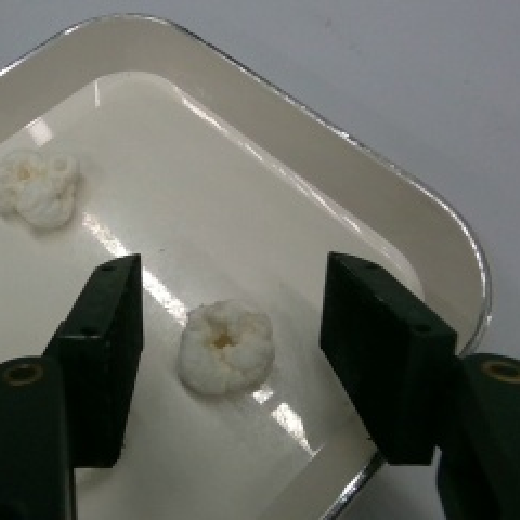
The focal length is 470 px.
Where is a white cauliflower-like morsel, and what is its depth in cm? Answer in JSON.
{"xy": [228, 347], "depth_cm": 10.7}
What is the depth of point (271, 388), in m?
0.11
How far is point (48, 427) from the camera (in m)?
0.06
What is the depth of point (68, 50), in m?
0.16
